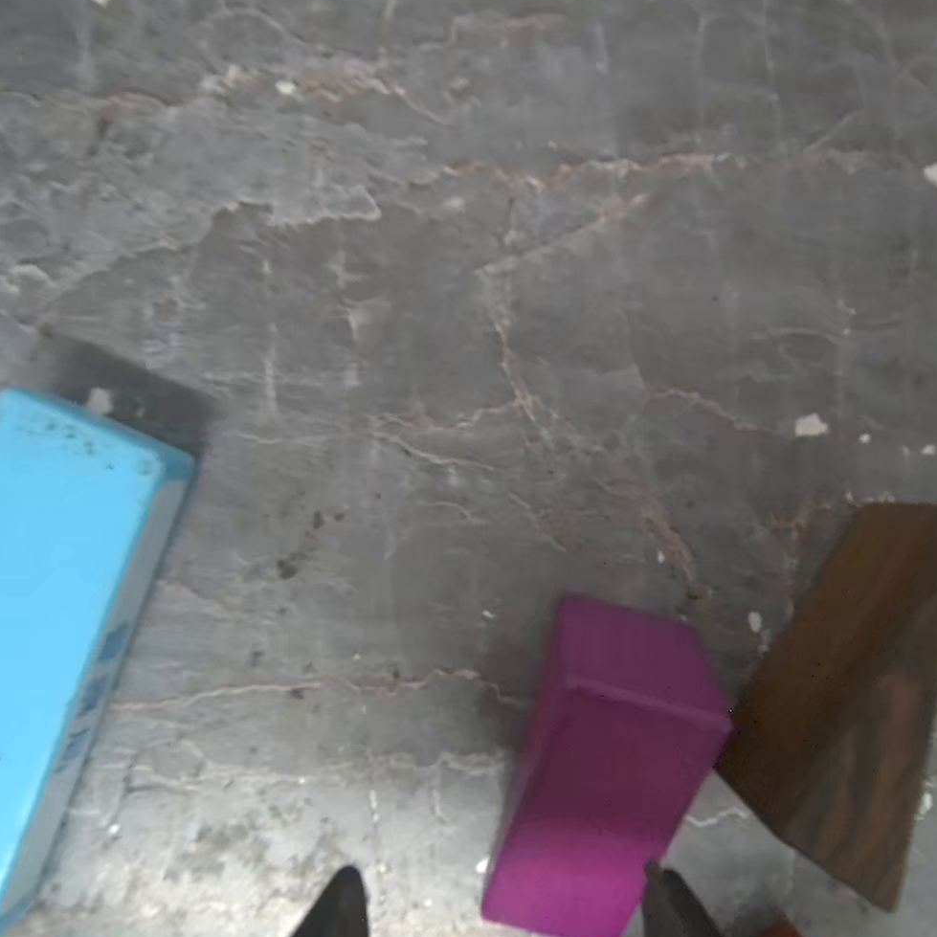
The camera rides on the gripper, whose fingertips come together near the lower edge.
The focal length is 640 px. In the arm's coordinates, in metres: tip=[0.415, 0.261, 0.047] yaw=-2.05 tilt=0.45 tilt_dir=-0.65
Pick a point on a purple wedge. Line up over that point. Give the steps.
Purple wedge: pixel (605, 761)
Going straight down, the gripper lands at: (513, 842)
Error right in the picture ≈ 0.015 m
Error up in the picture ≈ 0.015 m
Picture right, in the arm's axes = (cos(yaw), sin(yaw)) = (cos(-2.05), sin(-2.05)) = (-0.461, -0.887)
Picture up, in the arm's axes = (-sin(yaw), cos(yaw)) = (0.887, -0.461)
Move = error right × picture right + error up × picture up = 0.015 × (-0.461, -0.887) + 0.015 × (0.887, -0.461) = (0.006, -0.020) m
Target = tip + move = (0.415, 0.261) + (0.006, -0.020) = (0.421, 0.241) m
Length of the move = √(0.006² + (-0.020)²) = 0.021 m
Lined up before moving (within 0.02 m)? 0.021 ≥ 0.02, so no
